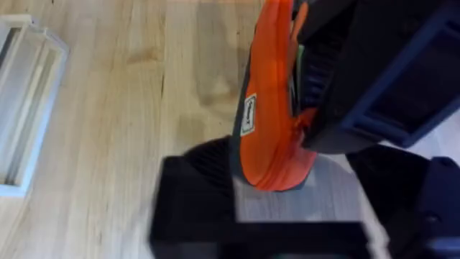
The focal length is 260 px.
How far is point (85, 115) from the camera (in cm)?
31.0
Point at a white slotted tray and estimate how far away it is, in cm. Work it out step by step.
Location: (26, 108)
Endpoints: (34, 24), (34, 170)
Span in the image = 170 - 24 = 146 px
Real span ~ 16.1 cm
Depth = focal length * real span / span in the image = 260 * 16.1 / 146 = 28.7 cm
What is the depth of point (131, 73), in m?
0.324
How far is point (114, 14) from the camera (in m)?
0.352
